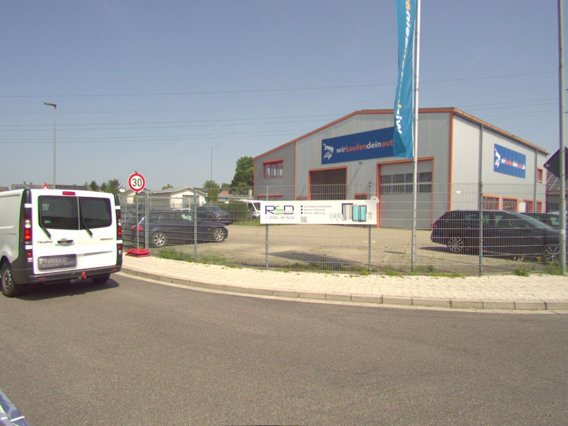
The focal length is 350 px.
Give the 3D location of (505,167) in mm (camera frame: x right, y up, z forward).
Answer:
(17572, 3528, 28941)

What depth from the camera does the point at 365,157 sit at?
88.3 feet

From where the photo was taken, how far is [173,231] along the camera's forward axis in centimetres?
1077

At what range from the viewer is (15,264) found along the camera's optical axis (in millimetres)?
6198

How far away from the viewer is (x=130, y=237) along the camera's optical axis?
687 centimetres

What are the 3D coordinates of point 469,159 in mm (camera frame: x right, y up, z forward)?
(12346, 3466, 24197)

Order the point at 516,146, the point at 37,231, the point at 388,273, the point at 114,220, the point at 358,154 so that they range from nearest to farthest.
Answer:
the point at 37,231
the point at 114,220
the point at 388,273
the point at 358,154
the point at 516,146

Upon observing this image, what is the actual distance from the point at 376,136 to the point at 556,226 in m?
18.5

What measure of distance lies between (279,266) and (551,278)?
20.0 feet

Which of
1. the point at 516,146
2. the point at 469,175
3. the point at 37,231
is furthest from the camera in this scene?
the point at 516,146

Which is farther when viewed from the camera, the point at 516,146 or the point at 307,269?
the point at 516,146

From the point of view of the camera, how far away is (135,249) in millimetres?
7012

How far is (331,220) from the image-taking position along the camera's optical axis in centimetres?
839

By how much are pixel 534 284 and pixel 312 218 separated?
4643mm

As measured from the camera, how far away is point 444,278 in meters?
7.80

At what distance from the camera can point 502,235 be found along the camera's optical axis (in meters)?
8.27

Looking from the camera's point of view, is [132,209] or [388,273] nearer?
[132,209]

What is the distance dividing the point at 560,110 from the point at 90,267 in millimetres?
10421

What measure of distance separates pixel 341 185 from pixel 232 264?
29.2 m

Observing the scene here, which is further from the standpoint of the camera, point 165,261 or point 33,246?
point 165,261

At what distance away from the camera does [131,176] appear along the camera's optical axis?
1116 cm

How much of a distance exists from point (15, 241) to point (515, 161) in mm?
34974

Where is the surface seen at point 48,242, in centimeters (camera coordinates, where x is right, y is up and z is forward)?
(-389, -48, 568)
